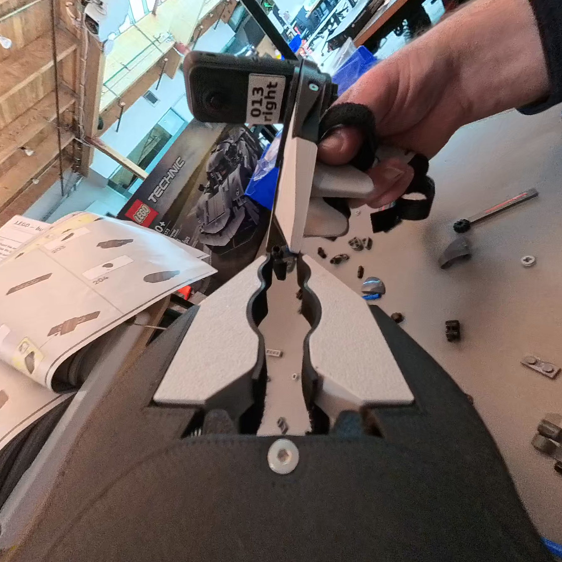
(1) Under 8 centimeters from the camera, the surface at (426, 79)?
Solution: no
(2) Along the viewing direction, how far away is the surface at (182, 262)? Round it.
Solution: approx. 35 centimeters
(3) What depth would a depth sensor at the camera report for the surface at (364, 378)? Round it.
Solution: approx. 7 centimeters
